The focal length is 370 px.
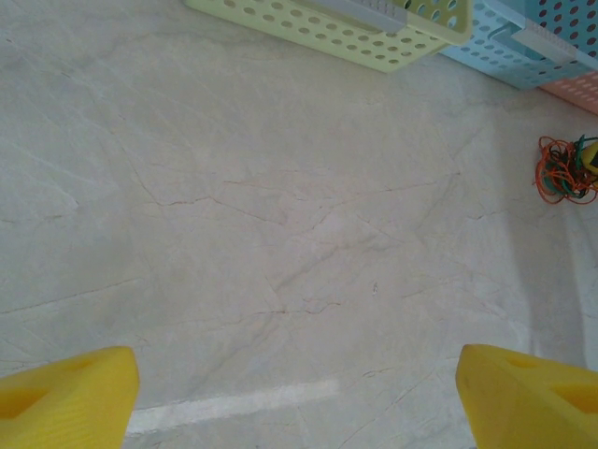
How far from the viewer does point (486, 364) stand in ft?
0.265

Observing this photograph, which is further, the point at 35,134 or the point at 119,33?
the point at 119,33

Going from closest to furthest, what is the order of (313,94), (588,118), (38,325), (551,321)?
(38,325) < (313,94) < (551,321) < (588,118)

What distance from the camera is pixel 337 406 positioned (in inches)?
11.66

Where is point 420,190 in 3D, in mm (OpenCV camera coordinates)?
(121, -34, 352)

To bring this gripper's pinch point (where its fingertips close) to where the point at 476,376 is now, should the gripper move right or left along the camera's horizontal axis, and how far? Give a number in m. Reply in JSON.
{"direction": "right", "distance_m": 0.042}

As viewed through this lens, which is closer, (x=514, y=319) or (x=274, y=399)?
(x=274, y=399)

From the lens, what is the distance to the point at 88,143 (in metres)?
0.227

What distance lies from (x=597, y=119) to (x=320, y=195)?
477mm

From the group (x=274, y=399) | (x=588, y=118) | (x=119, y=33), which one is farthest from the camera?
(x=588, y=118)

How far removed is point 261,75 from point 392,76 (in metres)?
0.136

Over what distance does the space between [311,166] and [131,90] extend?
141mm

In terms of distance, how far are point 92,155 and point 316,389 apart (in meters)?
0.233

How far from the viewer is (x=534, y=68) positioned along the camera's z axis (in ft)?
1.235

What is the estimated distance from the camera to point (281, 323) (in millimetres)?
279

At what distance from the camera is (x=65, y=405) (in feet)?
0.220

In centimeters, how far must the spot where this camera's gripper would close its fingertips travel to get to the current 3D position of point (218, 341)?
17.8

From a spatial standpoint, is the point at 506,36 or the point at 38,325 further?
the point at 506,36

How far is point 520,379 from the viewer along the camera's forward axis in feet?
0.231

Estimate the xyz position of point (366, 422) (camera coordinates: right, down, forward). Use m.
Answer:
(0.062, 0.166, 0.308)

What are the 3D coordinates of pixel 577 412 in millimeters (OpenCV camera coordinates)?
(47, 31, 61)

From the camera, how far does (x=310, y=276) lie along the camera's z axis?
0.293 m

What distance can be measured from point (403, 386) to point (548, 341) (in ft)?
0.746

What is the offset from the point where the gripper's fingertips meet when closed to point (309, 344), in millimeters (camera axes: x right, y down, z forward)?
(12, 58, 196)

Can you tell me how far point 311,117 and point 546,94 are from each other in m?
0.352

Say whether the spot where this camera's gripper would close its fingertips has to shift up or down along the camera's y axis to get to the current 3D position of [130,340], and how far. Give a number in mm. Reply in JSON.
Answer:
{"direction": "down", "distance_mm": 37}

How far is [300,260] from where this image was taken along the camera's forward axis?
11.40 inches
